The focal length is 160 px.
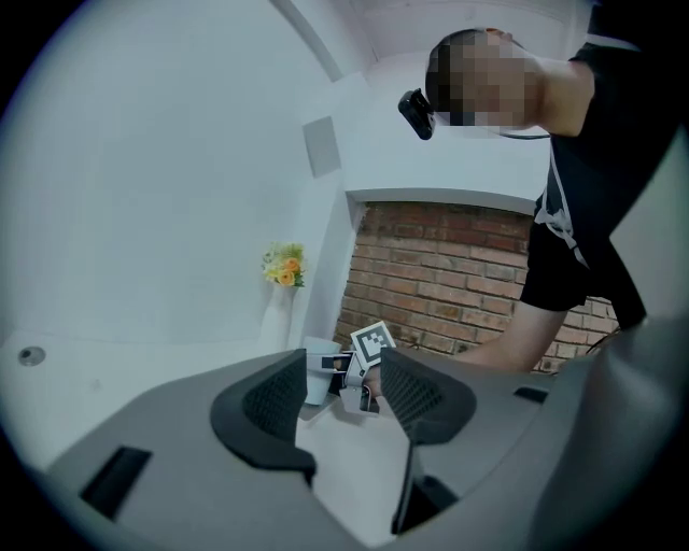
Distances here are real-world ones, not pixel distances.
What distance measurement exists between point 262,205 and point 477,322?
812 mm

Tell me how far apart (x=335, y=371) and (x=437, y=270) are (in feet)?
1.59

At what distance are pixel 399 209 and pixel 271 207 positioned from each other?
1.651 feet

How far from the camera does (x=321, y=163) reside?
1.903 feet

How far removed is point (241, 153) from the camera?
0.37m

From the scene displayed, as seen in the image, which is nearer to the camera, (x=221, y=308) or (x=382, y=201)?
(x=221, y=308)

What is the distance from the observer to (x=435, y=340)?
495mm

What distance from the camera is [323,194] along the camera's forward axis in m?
0.59

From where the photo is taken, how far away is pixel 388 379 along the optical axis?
0.09 metres

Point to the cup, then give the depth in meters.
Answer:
[317, 389], 0.265 meters

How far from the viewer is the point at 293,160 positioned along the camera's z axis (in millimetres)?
532

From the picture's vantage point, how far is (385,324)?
58.3cm

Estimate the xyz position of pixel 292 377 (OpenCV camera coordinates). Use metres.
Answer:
(-0.026, 0.053, 0.074)

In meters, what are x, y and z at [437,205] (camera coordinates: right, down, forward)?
(0.377, -0.279, 0.569)

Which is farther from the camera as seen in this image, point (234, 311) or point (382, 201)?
point (382, 201)

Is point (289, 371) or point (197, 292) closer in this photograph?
point (289, 371)

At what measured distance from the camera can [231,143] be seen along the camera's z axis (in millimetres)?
334

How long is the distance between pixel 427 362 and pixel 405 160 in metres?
0.68
